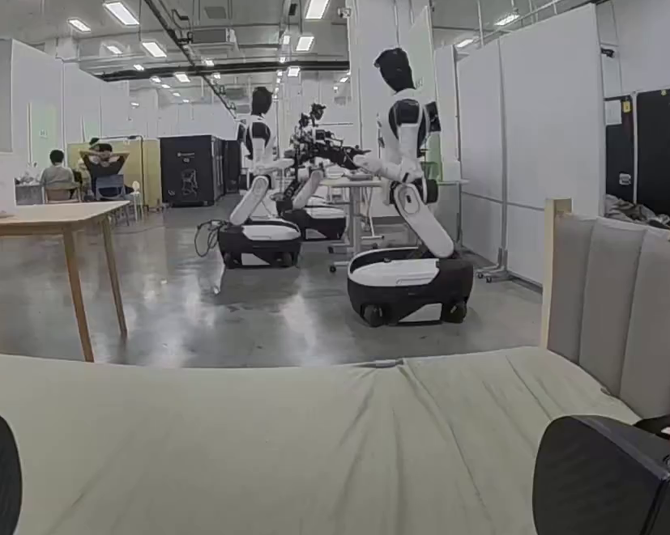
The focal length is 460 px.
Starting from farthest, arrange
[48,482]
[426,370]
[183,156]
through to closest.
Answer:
1. [183,156]
2. [426,370]
3. [48,482]

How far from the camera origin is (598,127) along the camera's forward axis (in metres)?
2.253

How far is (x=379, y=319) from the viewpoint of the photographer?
257.3 centimetres

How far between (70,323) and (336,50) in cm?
715.2

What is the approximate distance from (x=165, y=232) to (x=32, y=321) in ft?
11.078

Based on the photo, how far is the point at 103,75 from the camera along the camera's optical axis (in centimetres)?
705.8

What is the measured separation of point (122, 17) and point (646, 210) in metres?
7.625

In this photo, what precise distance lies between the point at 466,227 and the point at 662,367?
335.7cm

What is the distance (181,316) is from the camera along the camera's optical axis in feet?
9.317

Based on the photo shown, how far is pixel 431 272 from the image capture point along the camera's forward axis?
249.5 centimetres

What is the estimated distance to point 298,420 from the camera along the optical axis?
0.866 meters

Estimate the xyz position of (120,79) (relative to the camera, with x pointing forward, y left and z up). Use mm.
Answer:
(7179, 3859, 3343)

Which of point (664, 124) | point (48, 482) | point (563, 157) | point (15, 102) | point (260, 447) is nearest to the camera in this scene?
point (48, 482)

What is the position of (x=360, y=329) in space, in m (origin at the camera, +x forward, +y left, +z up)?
(2.609, -0.145, -0.351)

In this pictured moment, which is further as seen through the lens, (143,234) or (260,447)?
(143,234)

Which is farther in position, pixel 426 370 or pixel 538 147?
pixel 538 147

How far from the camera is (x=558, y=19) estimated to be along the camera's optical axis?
7.731 ft

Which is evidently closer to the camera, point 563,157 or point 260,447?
point 260,447

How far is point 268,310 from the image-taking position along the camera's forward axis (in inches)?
115.99

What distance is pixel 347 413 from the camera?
0.893 metres

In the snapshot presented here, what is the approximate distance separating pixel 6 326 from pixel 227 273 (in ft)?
6.194

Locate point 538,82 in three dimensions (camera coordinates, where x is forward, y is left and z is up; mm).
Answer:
(2676, -1366, 1159)

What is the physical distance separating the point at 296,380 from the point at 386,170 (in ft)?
5.053
